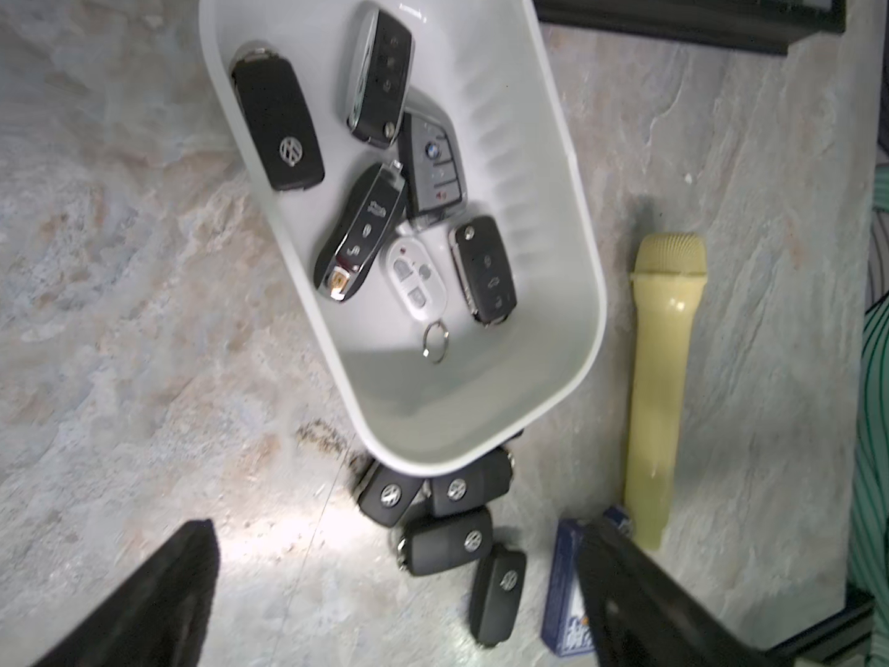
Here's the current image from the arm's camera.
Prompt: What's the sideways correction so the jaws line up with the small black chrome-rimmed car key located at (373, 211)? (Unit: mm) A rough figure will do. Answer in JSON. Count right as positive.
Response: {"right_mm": -11}

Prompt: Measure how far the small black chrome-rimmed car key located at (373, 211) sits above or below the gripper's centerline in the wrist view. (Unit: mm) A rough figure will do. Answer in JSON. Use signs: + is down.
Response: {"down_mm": -25}

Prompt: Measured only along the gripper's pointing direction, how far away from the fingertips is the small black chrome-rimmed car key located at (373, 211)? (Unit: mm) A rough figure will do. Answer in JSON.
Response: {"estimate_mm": 165}

